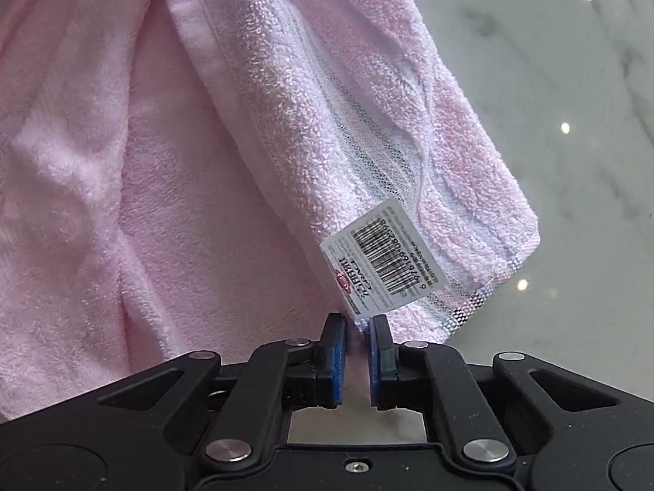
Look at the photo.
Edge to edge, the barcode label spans 0.032m.
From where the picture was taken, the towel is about 0.162m away.
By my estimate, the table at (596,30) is 0.228m from the camera.
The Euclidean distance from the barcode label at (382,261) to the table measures 0.212m.
